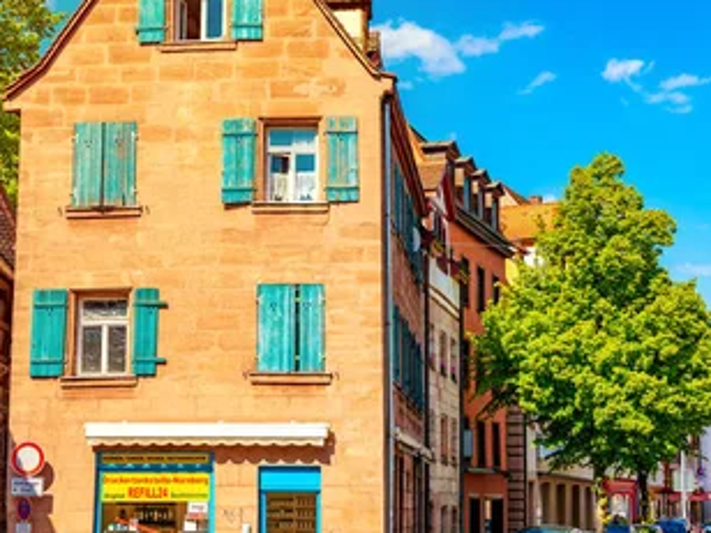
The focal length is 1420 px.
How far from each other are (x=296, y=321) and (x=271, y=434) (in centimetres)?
212

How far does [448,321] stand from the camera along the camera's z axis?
46370 millimetres

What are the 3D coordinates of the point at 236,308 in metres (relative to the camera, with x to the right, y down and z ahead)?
(-2.16, 0.75, 26.02)

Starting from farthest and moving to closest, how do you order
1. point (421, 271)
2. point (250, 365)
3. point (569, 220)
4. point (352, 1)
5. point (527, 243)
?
point (527, 243) → point (569, 220) → point (421, 271) → point (352, 1) → point (250, 365)

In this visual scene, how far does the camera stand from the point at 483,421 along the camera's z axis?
51861 mm

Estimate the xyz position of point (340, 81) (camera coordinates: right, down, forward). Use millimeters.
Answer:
(-280, -3448, 26503)

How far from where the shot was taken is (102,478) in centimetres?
2575

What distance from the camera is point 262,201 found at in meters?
26.3

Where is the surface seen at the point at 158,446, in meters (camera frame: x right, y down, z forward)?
(-3.52, 3.21, 25.61)

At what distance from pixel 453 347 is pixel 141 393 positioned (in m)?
22.4

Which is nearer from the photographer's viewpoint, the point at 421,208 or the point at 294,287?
the point at 294,287

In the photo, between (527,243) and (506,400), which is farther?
(527,243)

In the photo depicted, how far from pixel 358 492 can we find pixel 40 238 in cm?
758

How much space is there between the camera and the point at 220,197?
2633cm

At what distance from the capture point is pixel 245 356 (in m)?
25.8

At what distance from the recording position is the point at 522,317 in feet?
150

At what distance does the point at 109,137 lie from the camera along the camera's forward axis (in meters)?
26.7

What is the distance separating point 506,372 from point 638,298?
16.1ft

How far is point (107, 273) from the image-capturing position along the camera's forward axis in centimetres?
2644

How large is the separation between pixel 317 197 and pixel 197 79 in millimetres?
3210

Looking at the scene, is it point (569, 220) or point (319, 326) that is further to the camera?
point (569, 220)

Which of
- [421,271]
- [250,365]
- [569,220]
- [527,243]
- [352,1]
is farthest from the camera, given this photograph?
[527,243]

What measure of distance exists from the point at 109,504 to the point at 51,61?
27.5 feet
